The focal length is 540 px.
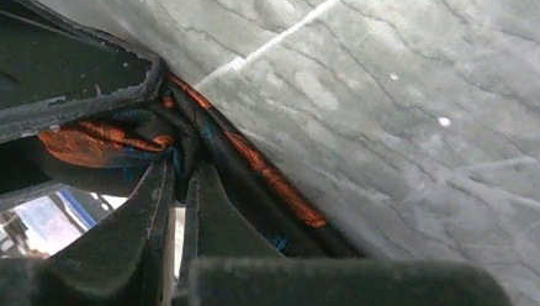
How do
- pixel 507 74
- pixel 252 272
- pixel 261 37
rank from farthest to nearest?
pixel 261 37
pixel 507 74
pixel 252 272

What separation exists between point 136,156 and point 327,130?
56 millimetres

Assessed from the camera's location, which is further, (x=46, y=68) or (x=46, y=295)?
(x=46, y=68)

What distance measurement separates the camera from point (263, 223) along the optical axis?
14.1cm

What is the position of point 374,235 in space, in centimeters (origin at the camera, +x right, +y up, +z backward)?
(2.2, -1.8, -12.4)

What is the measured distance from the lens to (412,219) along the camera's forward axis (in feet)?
0.362

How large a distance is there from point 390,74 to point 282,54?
2.3 centimetres

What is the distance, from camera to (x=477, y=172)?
90mm

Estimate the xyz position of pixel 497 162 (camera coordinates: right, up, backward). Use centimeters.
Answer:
(3.4, -0.1, -8.6)

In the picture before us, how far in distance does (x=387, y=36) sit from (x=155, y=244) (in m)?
0.048

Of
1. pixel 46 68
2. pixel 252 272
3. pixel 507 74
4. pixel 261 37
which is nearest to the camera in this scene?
pixel 252 272

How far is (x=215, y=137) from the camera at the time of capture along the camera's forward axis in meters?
0.137

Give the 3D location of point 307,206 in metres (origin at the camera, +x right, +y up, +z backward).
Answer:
(0.009, -0.013, -0.134)

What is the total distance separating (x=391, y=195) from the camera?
11.0cm

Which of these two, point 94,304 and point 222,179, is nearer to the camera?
point 94,304

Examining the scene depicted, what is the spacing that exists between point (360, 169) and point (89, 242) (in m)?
0.055

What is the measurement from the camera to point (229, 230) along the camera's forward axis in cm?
9.2

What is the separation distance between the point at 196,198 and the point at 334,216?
0.038 m

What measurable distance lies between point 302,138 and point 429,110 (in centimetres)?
3.5

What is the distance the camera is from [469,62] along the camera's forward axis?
7.7cm

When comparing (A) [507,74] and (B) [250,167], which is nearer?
(A) [507,74]

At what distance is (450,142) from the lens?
0.294 feet

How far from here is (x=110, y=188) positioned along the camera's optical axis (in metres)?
0.150
